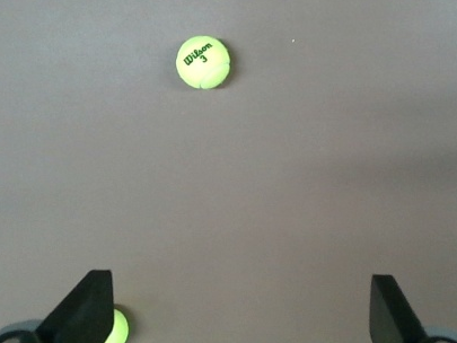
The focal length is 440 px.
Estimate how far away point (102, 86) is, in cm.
61.4
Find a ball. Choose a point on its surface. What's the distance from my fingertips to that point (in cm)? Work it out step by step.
Where the fingertips would meet: at (242, 298), depth ~ 16.4 cm
Ball: at (203, 62), depth ~ 54.6 cm
Ahead = object depth - fingertip depth = 54.6 - 16.4 = 38.2 cm
Right of the fingertips ~ -7.2 cm
Down from the fingertips ~ -15.1 cm
Straight-line distance = sqrt(ahead**2 + right**2 + down**2) = sqrt(38.2**2 + (-7.2)**2 + (-15.1)**2) = 41.7 cm
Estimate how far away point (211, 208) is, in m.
0.637
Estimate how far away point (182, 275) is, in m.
0.654
